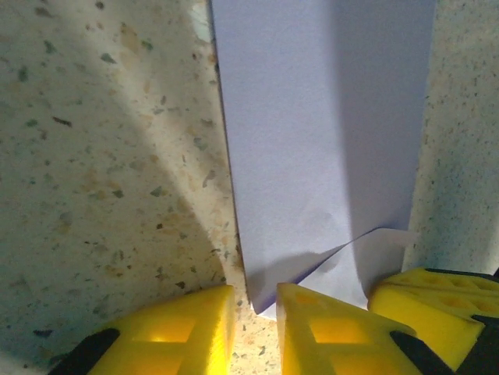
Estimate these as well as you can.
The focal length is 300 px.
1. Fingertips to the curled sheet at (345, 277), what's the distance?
0.054 meters
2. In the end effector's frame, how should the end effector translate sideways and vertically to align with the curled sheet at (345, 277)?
right 0.039 meters, down 0.020 meters
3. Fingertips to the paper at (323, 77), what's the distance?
0.072 meters
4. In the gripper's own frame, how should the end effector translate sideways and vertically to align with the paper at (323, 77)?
right 0.022 meters, up 0.060 meters
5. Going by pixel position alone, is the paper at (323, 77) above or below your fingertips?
above
